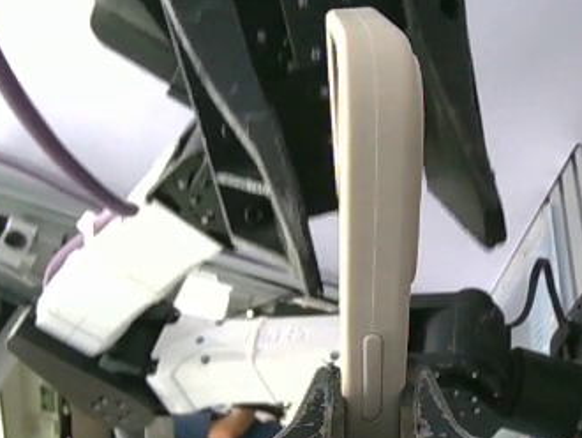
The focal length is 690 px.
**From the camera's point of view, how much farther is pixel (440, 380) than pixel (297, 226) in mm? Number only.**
254

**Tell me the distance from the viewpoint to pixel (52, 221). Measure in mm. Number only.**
893

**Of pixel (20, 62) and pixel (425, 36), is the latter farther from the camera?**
No

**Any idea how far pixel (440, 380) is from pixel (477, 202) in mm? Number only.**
280

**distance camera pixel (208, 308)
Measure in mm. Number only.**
810

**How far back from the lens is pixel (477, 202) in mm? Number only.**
188

